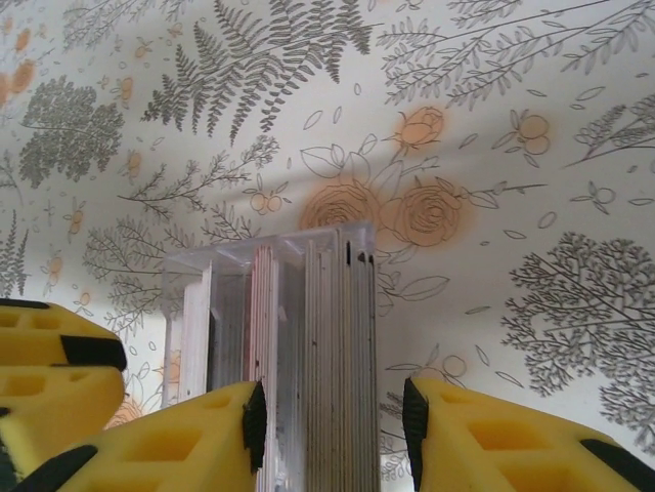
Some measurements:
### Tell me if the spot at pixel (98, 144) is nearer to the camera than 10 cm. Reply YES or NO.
NO

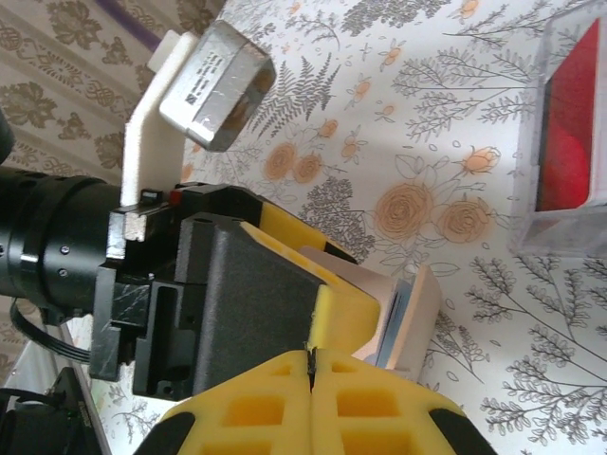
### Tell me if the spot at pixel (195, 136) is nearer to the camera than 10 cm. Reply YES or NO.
NO

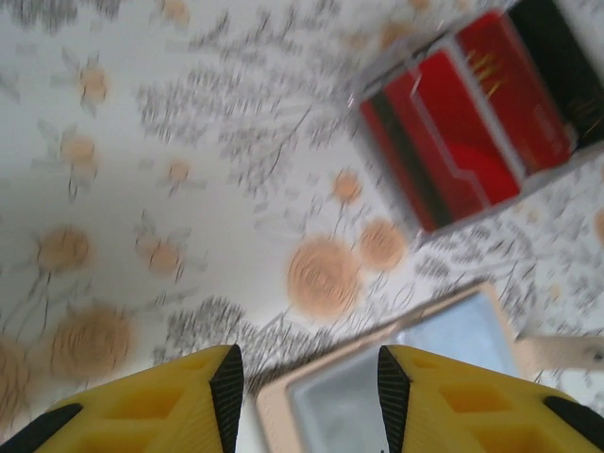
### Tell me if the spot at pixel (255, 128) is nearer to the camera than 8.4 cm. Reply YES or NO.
NO

